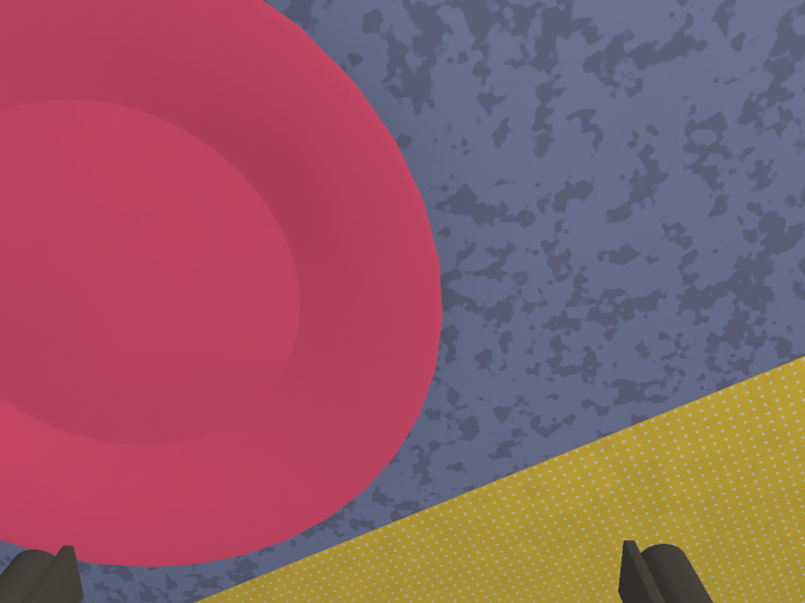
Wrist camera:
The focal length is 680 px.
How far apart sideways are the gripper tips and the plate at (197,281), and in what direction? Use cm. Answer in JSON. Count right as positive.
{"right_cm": -6.9}

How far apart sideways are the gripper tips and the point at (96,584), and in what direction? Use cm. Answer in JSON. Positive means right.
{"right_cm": -14.2}

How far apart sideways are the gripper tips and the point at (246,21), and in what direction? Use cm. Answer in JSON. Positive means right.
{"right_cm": -3.8}

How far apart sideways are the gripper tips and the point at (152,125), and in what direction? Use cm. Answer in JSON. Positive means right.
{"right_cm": -7.6}

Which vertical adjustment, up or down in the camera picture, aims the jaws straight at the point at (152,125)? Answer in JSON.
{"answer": "up"}

